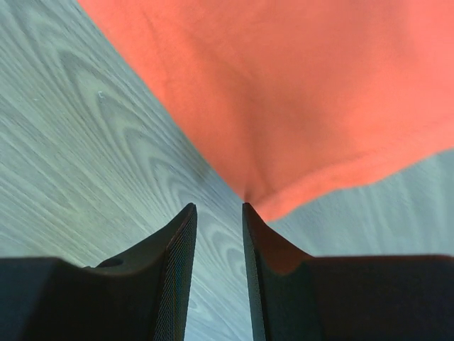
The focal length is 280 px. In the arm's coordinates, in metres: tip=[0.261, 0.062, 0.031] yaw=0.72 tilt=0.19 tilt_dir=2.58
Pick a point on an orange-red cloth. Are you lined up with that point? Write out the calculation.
Orange-red cloth: pixel (306, 99)
Going straight down, the gripper lands at: (220, 190)
Offset right in the image ≈ 0.039 m
Offset up in the image ≈ 0.057 m
Image right, in the arm's axes = (cos(yaw), sin(yaw)) = (cos(0.72), sin(0.72)) = (0.752, 0.659)
Image up, in the arm's axes = (-sin(yaw), cos(yaw)) = (-0.659, 0.752)
Move = offset right × image right + offset up × image up = 0.039 × (0.752, 0.659) + 0.057 × (-0.659, 0.752) = (-0.008, 0.069) m
Goal = tip + move = (0.261, 0.062) + (-0.008, 0.069) = (0.253, 0.131) m
Distance to move = √((-0.008)² + 0.069²) = 0.069 m
Lined up (within 0.02 m)? 0.069 ≥ 0.02, so no
